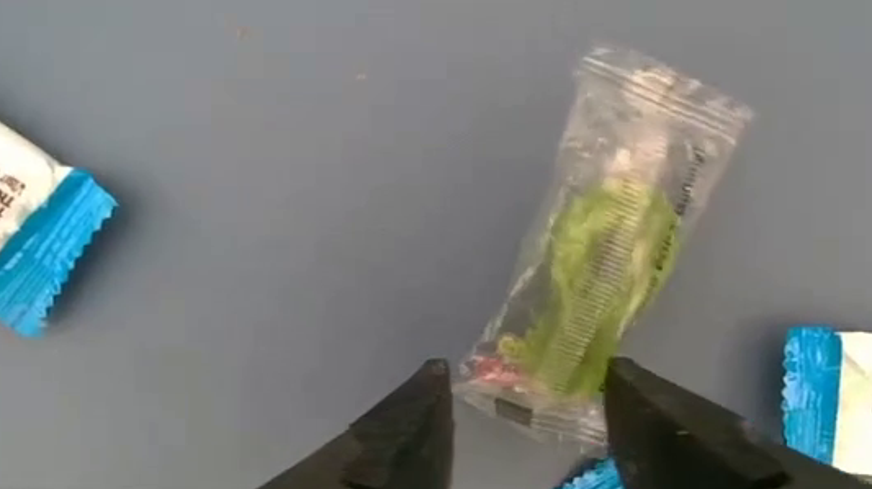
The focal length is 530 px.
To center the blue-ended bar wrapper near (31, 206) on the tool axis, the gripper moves 9 centimetres left and 4 centimetres up.
